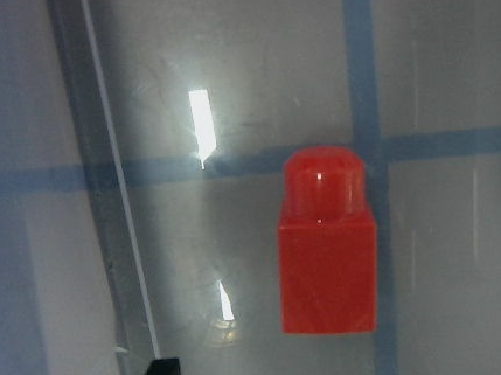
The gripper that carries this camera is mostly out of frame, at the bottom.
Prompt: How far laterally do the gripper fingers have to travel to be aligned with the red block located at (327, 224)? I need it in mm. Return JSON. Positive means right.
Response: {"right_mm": -4}

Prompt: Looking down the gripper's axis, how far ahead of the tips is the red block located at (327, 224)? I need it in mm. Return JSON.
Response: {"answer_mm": 14}

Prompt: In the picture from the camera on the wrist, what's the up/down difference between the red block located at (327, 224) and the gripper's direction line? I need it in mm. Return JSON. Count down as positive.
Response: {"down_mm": -40}

